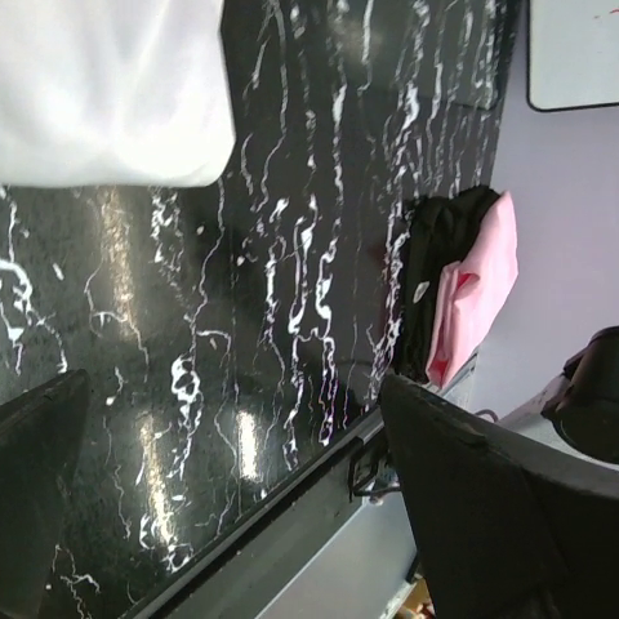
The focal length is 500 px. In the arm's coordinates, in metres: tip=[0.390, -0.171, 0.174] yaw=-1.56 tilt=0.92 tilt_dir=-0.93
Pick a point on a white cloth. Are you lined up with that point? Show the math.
White cloth: at (48, 93)
Where the gripper would land, going straight down: (6, 270)
Offset right in the picture ≈ 0.005 m
Offset up in the picture ≈ 0.081 m
Picture right, in the arm's axes = (cos(yaw), sin(yaw)) = (cos(-1.56), sin(-1.56)) = (0.011, -1.000)
Picture up, in the arm's axes = (-sin(yaw), cos(yaw)) = (1.000, 0.011)
Move = offset right * picture right + offset up * picture up = 0.005 * (0.011, -1.000) + 0.081 * (1.000, 0.011) = (0.081, -0.004) m
Target = tip + move = (0.390, -0.171) + (0.081, -0.004) = (0.471, -0.175) m
Length of the move = sqrt(0.081^2 + (-0.004)^2) = 0.081 m
Lined up (within 0.02 m)? 0.081 >= 0.02, so no
